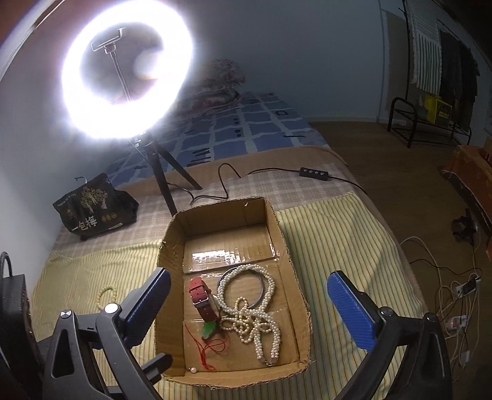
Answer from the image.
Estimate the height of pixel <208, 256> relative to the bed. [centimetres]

approximately 0.0 centimeters

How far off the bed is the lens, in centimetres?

approximately 25.8 centimeters

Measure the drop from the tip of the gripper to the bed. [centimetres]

approximately 14.3 centimeters

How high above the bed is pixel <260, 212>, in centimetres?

approximately 3.1 centimeters

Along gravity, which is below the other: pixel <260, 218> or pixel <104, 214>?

pixel <260, 218>

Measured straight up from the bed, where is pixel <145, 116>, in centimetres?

approximately 22.0 centimeters

